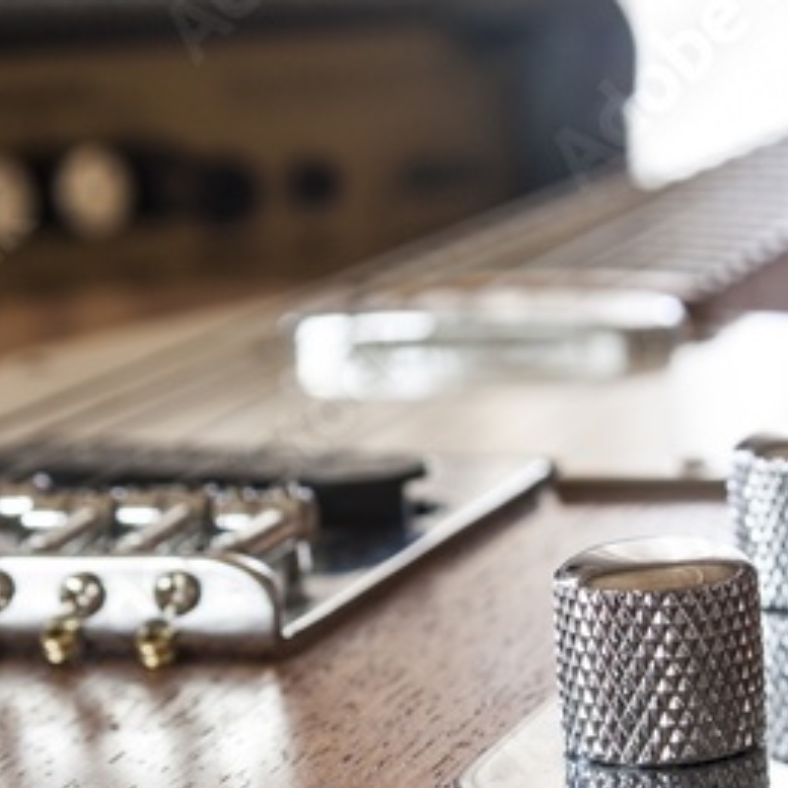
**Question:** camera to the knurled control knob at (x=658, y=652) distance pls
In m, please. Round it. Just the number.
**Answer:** 0.34

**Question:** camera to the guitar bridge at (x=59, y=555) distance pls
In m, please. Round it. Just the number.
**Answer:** 0.41

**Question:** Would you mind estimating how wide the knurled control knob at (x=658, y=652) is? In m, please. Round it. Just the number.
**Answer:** 0.02

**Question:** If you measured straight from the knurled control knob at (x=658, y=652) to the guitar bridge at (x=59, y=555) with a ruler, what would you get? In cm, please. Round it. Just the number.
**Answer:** 9

